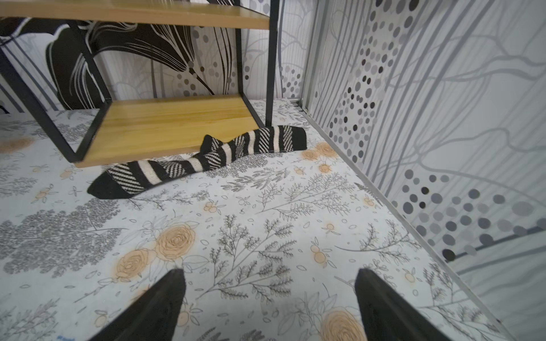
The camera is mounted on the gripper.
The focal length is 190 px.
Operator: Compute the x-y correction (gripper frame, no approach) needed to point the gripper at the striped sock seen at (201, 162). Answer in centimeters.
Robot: You'd move 10.0 centimeters left and 2.4 centimeters down.
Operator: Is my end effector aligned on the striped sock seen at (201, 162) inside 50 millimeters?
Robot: No
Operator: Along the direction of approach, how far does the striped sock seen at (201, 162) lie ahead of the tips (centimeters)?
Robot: Looks like 18.3 centimeters.
